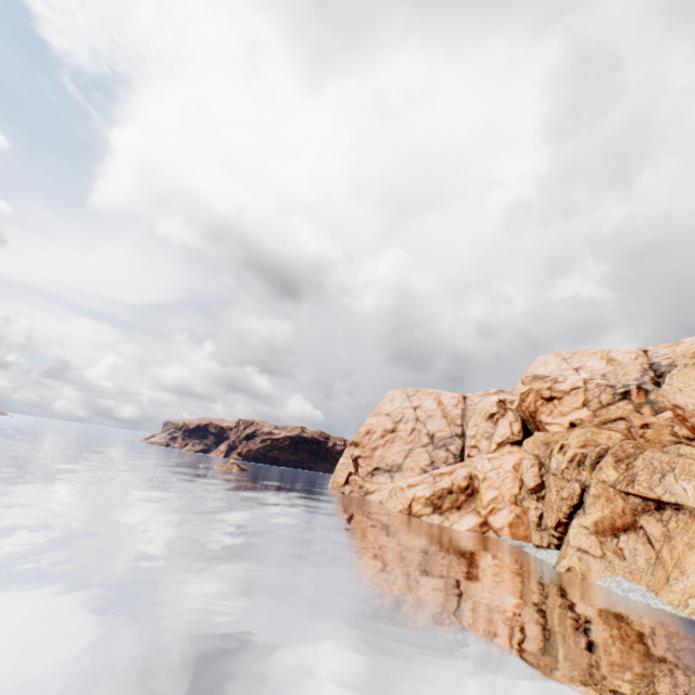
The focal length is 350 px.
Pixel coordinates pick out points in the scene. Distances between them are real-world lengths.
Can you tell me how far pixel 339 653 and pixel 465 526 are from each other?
40279 millimetres

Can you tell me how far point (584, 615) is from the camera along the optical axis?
2217cm

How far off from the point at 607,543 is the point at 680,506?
24.1ft

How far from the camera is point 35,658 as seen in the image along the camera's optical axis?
1109 centimetres

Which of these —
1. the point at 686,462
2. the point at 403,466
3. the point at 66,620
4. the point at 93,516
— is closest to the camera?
the point at 66,620

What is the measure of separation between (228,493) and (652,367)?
224 ft

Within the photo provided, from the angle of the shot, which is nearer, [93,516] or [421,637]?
[421,637]

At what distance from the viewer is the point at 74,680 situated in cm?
1043

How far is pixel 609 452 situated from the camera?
3900 centimetres

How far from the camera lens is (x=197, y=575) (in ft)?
63.7

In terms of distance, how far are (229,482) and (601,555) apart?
175 ft

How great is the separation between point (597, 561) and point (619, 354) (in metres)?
59.0

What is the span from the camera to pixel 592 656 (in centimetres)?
1680

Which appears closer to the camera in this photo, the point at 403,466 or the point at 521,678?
the point at 521,678

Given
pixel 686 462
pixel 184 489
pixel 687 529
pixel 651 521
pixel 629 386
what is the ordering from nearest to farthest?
1. pixel 687 529
2. pixel 651 521
3. pixel 686 462
4. pixel 184 489
5. pixel 629 386

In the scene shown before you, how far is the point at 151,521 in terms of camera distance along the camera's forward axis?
28.9 m

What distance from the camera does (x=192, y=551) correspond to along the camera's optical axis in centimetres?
2325

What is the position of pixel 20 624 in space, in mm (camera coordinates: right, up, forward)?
(-11954, -10130, 12688)

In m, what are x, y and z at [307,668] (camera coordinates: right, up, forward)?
(-1.44, -11.69, 12.66)

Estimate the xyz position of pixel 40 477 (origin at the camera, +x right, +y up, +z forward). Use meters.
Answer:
(-36.03, -15.24, 40.81)

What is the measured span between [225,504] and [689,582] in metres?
43.2

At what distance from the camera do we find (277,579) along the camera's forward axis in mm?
20547
